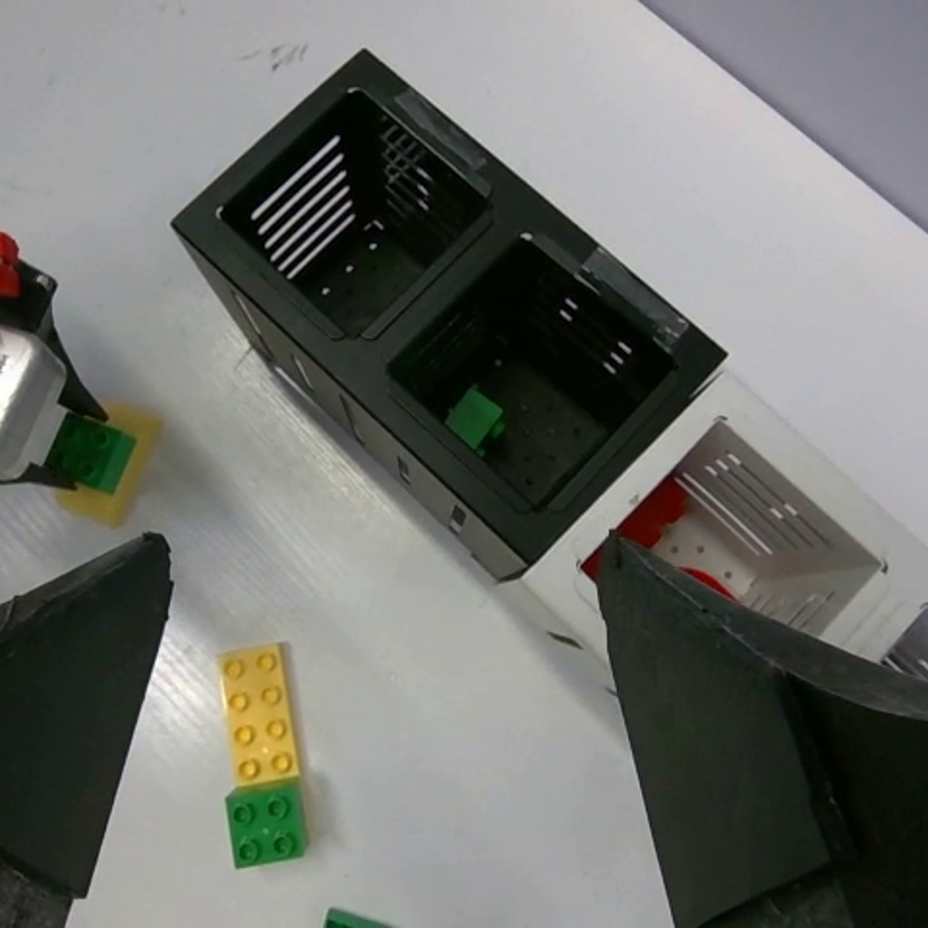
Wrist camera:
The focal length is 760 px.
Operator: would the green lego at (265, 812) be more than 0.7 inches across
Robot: Yes.
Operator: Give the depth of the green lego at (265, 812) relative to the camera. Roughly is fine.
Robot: Around 34 centimeters.
